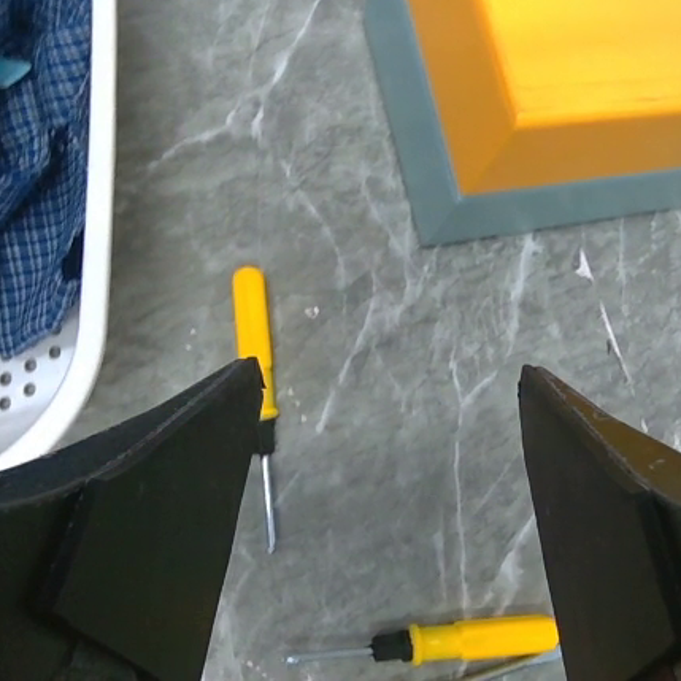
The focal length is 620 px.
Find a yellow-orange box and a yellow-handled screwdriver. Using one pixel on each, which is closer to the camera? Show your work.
Yellow-orange box: pixel (597, 46), depth ≈ 25.8 cm
Yellow-handled screwdriver: pixel (248, 280), depth ≈ 33.0 cm
Comparison: 25.8 < 33.0
Closer to the camera: yellow-orange box
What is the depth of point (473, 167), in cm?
28.4
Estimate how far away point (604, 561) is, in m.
0.087
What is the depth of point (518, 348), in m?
0.376
